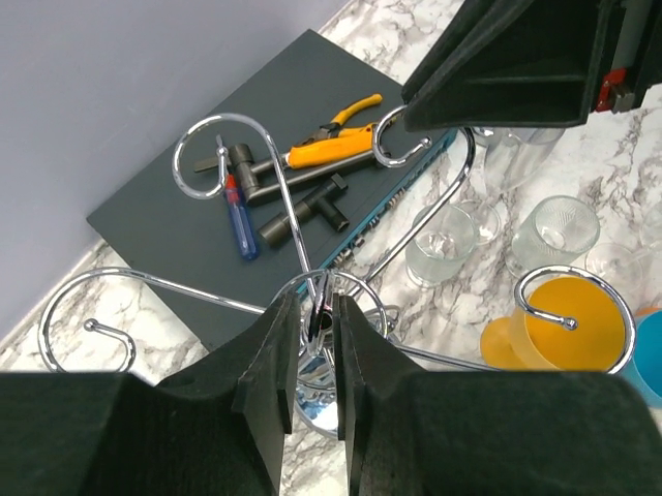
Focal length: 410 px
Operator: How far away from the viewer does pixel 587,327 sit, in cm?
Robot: approx. 34.4 centimetres
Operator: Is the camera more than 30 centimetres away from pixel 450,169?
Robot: yep
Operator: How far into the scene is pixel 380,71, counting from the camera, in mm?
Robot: approx. 595 millimetres
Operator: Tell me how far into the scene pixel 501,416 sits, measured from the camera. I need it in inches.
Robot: approx. 1.2 inches
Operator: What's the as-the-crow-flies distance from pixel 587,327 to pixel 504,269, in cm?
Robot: approx. 18.3 centimetres
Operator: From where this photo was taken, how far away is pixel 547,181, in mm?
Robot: approx. 563 millimetres
